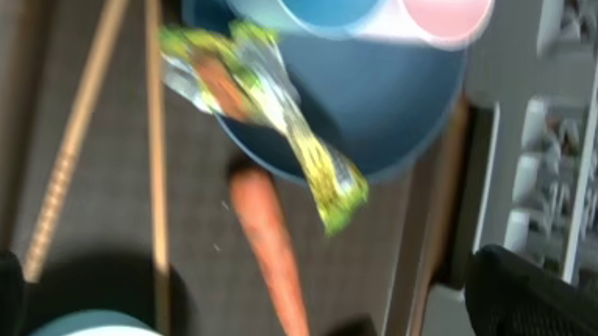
Would the carrot near (253, 196) remain out ahead of the end effector after it moves 4.8 in forward? Write 1 for yes and 0 for no. Answer: 1
How far do I shift left or right to line up with the carrot near (253, 196)? Answer: right by 0.2 in
